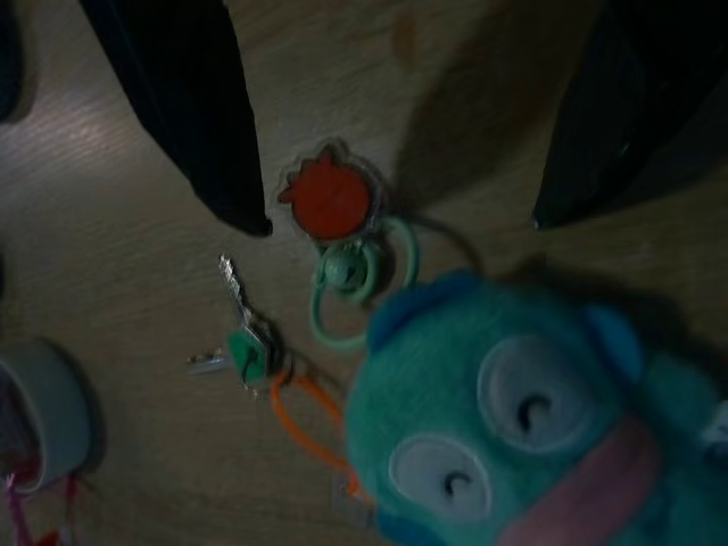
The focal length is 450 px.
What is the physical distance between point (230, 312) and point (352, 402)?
0.281ft

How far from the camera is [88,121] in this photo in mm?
194

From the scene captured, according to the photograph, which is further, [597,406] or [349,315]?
[349,315]

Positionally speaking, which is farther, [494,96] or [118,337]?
[118,337]

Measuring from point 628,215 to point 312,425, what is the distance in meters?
0.125

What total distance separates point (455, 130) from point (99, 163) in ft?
0.516

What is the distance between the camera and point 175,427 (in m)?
0.211

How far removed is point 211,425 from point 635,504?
0.165 metres

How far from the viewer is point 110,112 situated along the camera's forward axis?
18.7 cm

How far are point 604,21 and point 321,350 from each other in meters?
0.122

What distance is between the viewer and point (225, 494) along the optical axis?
0.671ft

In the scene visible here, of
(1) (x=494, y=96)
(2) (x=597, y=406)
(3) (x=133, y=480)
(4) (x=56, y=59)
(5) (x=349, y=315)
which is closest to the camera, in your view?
(2) (x=597, y=406)

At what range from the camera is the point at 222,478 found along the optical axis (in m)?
0.203

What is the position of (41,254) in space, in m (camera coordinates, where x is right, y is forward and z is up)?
(-0.167, 0.233, 0.012)

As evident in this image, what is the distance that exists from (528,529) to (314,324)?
9.2cm

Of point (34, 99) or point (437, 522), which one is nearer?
point (437, 522)

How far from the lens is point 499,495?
0.088 meters

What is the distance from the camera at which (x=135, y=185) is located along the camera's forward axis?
0.189 metres

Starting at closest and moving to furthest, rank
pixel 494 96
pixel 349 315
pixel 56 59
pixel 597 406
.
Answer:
1. pixel 597 406
2. pixel 494 96
3. pixel 349 315
4. pixel 56 59

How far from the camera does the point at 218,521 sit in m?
0.211

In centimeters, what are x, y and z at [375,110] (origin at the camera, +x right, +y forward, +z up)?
(0.3, 13.4, 4.9)

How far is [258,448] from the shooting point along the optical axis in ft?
0.617

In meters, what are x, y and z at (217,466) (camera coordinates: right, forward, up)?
(-0.066, 0.203, -0.084)
